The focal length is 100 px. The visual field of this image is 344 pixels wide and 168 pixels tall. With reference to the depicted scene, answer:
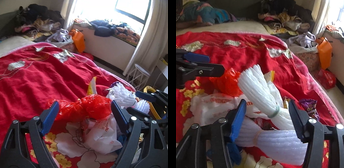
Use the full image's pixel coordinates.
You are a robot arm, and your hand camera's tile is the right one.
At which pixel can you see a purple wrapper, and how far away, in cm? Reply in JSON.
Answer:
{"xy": [309, 106], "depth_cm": 22.4}

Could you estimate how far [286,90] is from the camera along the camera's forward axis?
278 mm

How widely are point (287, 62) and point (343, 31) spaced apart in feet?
5.643

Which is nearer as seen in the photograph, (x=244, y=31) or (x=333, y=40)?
(x=244, y=31)

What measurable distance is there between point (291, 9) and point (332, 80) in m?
1.238

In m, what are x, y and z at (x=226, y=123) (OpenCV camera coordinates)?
(-0.029, 0.034, 0.076)

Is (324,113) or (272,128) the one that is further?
(324,113)

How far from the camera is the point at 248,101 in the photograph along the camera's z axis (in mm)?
150

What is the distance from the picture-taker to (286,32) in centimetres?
140.5

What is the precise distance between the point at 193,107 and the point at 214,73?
0.133 metres

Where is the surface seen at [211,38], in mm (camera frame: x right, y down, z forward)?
(-316, -283, 522)

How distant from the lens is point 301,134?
6.7 cm

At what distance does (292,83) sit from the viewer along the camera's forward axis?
28.6 cm

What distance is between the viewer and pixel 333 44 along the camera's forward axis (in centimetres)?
112.5

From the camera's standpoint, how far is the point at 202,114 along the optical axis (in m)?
0.121

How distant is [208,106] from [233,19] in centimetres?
153.4

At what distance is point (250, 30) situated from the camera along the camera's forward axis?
88.1 centimetres
